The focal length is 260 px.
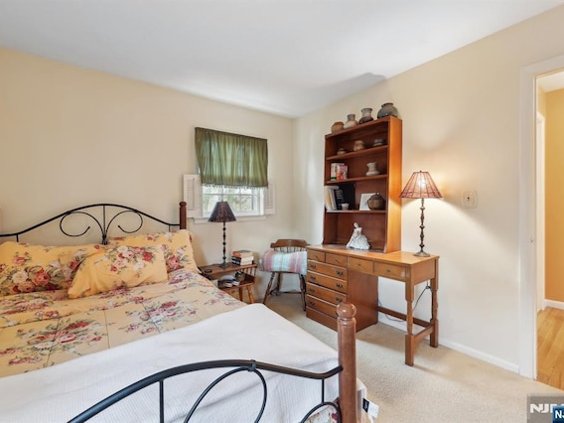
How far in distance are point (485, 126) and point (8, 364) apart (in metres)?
3.20

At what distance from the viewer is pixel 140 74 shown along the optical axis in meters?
2.56

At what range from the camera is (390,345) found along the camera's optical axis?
2410mm

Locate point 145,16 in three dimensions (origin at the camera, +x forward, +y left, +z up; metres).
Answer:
(1.79, 0.95, 1.35)

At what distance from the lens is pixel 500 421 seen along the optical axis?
5.11 ft

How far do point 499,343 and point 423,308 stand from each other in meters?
0.58

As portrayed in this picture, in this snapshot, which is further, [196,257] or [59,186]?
[196,257]

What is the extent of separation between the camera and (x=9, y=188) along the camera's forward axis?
2.10m

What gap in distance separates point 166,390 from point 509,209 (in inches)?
97.9

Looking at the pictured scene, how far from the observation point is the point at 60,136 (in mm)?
2289

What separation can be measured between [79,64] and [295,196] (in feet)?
9.35

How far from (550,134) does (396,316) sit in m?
2.70

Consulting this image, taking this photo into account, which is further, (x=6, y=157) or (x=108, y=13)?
(x=6, y=157)

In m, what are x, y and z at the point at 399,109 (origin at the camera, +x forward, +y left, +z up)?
(2.72, -1.19, 1.03)

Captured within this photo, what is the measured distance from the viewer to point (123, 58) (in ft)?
7.45

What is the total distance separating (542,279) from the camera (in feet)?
10.3

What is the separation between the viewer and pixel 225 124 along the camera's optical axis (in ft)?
10.8

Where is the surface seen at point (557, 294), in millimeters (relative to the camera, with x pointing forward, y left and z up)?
(3117, -3116, -942)

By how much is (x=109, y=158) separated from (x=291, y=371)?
8.55 ft

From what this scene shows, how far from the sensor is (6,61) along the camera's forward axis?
2.09 meters

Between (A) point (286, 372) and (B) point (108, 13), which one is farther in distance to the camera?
(B) point (108, 13)

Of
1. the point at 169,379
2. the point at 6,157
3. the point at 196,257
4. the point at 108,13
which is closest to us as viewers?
the point at 169,379

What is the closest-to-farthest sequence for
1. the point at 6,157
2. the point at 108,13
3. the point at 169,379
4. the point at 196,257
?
the point at 169,379 → the point at 108,13 → the point at 6,157 → the point at 196,257
